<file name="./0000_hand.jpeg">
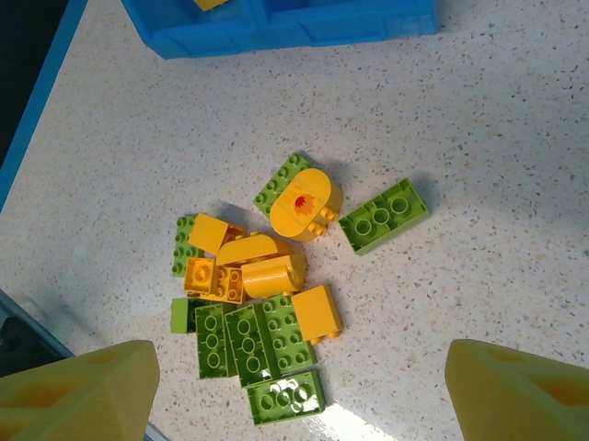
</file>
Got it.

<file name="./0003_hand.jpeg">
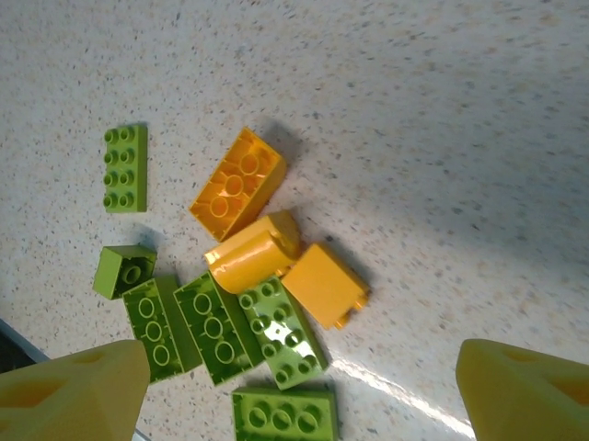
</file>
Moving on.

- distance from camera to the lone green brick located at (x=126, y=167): 0.26 m
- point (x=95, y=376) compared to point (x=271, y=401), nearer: point (x=95, y=376)
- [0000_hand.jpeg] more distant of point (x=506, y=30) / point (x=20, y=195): point (x=20, y=195)
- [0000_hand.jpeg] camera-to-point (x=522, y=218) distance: 0.26 m
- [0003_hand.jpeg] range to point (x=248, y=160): 0.21 m
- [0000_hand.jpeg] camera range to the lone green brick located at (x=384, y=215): 0.28 m
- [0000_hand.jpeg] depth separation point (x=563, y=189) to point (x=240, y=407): 0.07 m
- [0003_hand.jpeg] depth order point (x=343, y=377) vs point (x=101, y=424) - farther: point (x=343, y=377)
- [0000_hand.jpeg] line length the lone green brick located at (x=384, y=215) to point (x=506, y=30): 0.18 m
